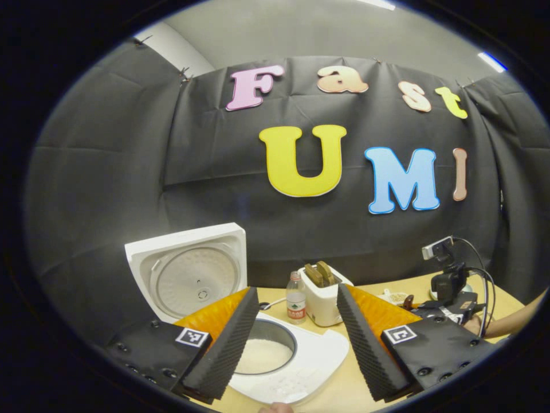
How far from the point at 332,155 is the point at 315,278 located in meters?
0.546

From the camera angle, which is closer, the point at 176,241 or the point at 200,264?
the point at 176,241

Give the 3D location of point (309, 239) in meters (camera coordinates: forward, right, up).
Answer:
(0.752, 0.145, -0.159)

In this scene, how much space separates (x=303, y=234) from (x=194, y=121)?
0.841 meters

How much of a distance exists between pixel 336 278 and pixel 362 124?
28.69 inches

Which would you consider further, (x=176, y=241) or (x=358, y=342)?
(x=176, y=241)

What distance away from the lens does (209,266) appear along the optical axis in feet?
1.141

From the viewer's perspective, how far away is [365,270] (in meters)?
0.721

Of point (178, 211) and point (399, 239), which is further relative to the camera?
point (178, 211)

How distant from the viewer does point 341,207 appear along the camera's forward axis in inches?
28.17

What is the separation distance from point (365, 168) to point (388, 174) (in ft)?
0.368

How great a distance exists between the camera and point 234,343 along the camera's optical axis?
0.249 ft

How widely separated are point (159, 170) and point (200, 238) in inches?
27.35

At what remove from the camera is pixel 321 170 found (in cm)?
72.9

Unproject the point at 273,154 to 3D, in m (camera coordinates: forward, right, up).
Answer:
(0.734, -0.010, 0.248)

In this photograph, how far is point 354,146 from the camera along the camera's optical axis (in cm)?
68.6

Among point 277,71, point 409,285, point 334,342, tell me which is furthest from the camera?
point 277,71

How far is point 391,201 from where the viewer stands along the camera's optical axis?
67.7 cm

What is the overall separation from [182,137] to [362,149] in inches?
34.63

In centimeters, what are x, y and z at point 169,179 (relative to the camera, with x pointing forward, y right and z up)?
(82.8, -55.4, 16.0)

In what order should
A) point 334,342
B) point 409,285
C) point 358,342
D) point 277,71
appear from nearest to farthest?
point 358,342 → point 334,342 → point 409,285 → point 277,71

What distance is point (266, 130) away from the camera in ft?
2.384

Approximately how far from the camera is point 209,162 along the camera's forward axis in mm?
789
